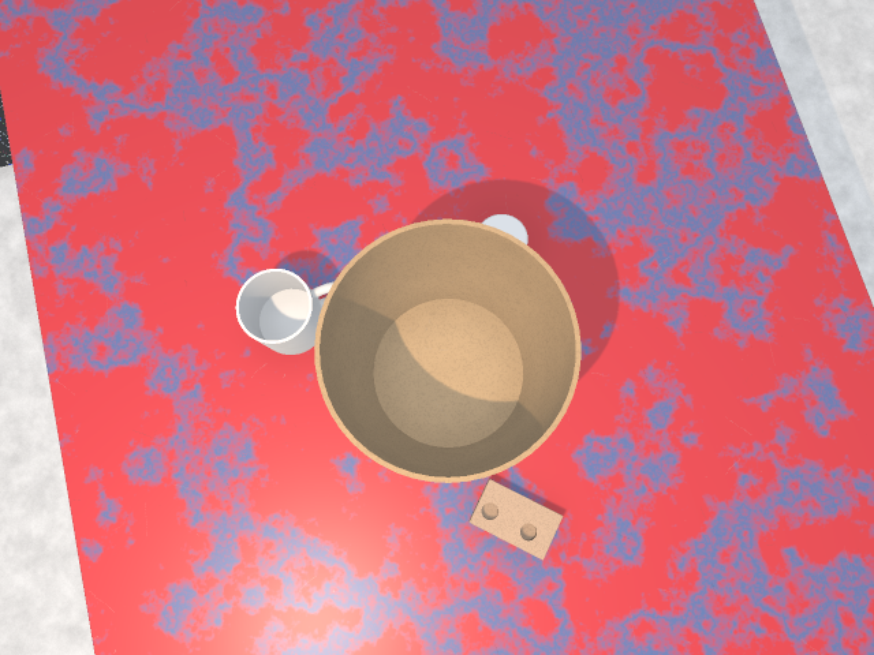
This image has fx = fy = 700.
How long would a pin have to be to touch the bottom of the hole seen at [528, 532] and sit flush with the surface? Around 1.1 centimetres.
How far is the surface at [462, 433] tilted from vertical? Around 90 deg.
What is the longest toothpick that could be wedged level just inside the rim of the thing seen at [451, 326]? Around 22.0 centimetres.
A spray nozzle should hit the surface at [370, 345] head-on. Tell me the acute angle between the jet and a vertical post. Around 75 deg.
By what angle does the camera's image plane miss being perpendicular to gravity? Around 10 deg.
